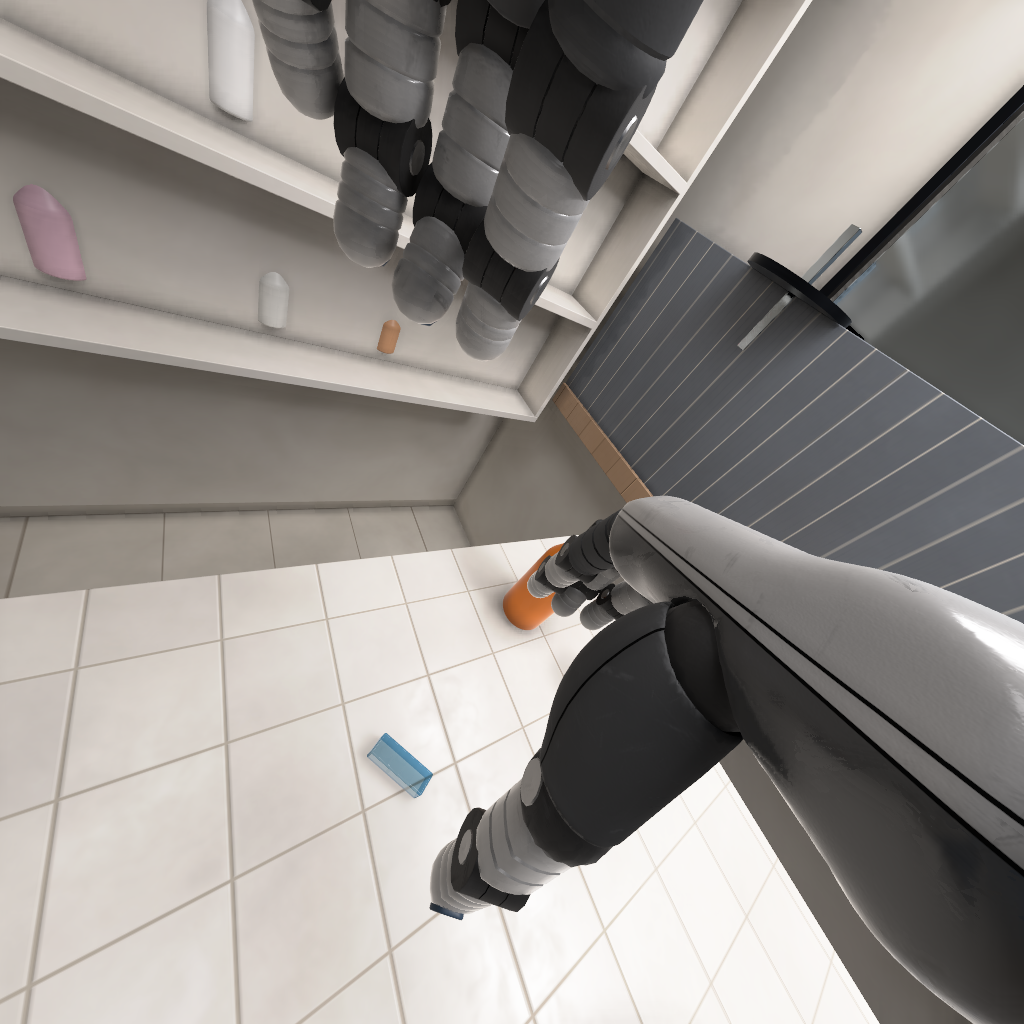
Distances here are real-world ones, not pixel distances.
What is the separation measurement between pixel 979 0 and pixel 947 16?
35 mm

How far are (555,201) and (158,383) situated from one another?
4.325 ft

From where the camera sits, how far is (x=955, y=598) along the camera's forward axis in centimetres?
6.4

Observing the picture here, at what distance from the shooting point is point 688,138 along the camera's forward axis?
0.798m

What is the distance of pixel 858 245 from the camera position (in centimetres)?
72.3

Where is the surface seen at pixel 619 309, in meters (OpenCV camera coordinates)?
(0.301, -0.567, 1.033)

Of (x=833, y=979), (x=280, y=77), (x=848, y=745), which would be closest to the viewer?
(x=848, y=745)

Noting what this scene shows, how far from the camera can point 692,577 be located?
10.1 cm

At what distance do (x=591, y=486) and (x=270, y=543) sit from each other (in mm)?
1209

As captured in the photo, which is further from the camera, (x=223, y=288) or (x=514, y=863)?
(x=223, y=288)

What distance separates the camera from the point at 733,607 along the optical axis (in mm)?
85

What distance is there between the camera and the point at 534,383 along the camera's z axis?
120.5 centimetres

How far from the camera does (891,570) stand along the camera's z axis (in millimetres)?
633

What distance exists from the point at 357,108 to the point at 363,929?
0.506m

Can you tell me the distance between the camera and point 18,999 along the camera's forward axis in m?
0.224

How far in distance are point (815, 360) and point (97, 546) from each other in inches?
76.48

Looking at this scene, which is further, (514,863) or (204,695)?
(204,695)

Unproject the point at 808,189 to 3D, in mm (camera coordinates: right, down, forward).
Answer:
(626, -681, 780)

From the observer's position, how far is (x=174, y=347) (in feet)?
2.218

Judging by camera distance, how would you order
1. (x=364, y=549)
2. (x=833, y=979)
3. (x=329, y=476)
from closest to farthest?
(x=833, y=979) < (x=329, y=476) < (x=364, y=549)

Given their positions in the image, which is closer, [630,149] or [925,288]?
[925,288]

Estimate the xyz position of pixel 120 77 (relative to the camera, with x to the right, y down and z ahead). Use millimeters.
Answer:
(-531, -589, 501)

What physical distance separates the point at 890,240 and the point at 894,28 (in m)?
0.379
